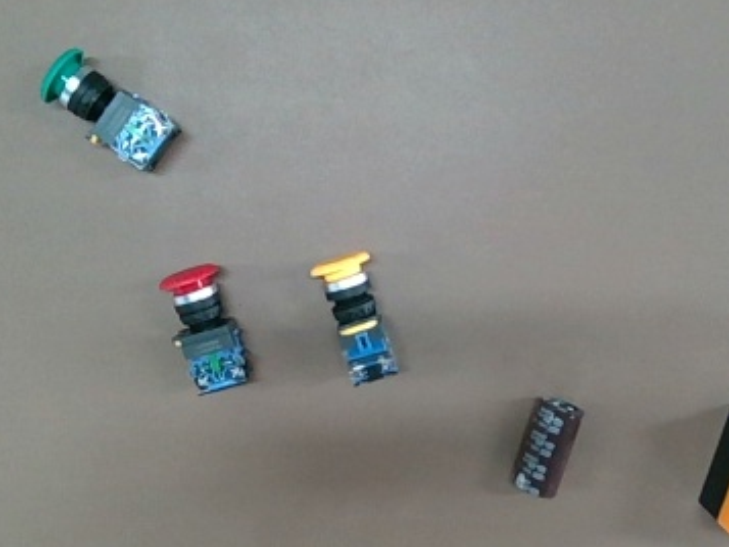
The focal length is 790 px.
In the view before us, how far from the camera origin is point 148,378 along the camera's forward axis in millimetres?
521

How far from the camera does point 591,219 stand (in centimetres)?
51.0

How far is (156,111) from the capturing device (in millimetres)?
481

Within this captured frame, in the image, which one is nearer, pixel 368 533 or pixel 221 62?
pixel 221 62

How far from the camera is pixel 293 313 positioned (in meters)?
0.52

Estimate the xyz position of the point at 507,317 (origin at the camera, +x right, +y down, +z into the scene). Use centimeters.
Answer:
(9.4, 2.9, 51.7)

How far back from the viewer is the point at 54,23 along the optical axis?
49.6 centimetres

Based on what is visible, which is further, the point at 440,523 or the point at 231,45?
the point at 440,523

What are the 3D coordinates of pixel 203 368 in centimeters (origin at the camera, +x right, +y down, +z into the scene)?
(-10.2, 6.0, 49.7)

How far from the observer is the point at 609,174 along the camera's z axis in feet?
1.66

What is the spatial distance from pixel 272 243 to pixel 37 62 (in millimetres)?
182

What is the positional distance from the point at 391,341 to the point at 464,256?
0.241 feet

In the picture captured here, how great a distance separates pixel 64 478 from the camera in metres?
0.53

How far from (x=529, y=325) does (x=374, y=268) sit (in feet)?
0.36

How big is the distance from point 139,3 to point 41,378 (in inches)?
9.78

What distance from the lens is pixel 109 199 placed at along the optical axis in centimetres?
50.8

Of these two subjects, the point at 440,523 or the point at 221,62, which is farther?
the point at 440,523

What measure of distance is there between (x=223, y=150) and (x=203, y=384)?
14.9 centimetres

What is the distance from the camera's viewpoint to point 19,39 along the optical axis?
1.629 feet

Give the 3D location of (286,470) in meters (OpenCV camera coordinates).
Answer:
(-0.052, 0.134, 0.528)

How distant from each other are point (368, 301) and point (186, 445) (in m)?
0.16
